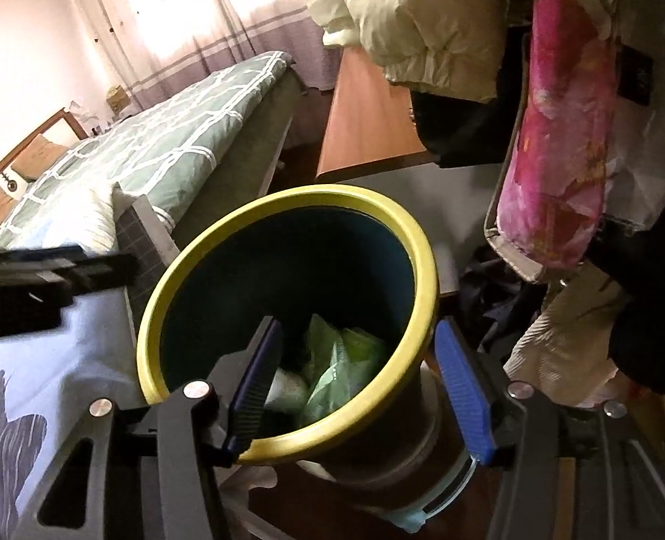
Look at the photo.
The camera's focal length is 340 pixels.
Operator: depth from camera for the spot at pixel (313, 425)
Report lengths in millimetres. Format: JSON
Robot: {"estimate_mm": 158}
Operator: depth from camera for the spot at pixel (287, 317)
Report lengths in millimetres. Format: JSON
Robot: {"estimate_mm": 386}
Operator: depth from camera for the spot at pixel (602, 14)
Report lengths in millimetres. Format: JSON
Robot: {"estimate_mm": 63}
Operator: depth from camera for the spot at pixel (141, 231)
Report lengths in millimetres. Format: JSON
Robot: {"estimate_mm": 470}
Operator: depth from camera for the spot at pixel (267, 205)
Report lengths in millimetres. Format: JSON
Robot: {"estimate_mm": 311}
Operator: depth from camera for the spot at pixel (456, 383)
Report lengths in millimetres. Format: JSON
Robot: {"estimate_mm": 90}
